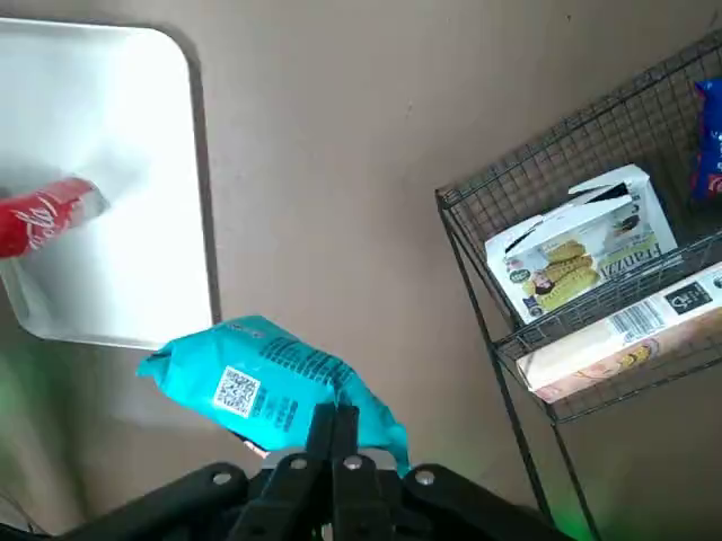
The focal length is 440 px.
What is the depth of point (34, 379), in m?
0.654
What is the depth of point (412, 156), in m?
0.446
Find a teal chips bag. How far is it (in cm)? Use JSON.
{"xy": [272, 383], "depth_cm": 15.6}
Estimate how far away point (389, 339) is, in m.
0.546
